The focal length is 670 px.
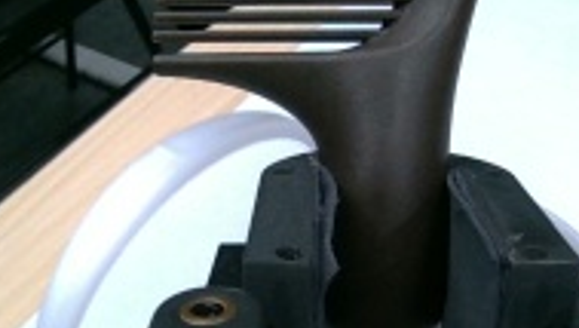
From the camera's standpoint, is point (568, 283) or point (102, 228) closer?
point (568, 283)

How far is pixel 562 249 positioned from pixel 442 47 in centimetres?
3.4

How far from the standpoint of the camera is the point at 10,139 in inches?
60.26

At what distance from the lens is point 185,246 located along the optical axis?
301 mm

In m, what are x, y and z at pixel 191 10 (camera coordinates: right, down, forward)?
(-0.014, -0.023, 0.103)

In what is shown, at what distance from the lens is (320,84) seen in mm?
96

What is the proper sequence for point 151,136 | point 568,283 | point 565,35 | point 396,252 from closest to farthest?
point 568,283 < point 396,252 < point 565,35 < point 151,136

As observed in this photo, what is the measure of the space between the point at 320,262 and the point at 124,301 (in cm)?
22.0

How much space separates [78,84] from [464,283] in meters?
1.648

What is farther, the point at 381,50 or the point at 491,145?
the point at 491,145

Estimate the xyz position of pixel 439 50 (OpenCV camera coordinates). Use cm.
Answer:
(2.2, -1.6, 9.5)

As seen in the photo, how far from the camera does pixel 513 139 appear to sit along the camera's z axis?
1.025ft

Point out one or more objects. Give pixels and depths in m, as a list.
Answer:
- dark brown comb (384, 75): 0.094 m

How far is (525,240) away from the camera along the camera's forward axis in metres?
0.080

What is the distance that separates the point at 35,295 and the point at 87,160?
3.65 inches

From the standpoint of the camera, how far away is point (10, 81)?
5.577ft

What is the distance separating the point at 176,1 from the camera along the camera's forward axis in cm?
10.2

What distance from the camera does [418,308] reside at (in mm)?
98
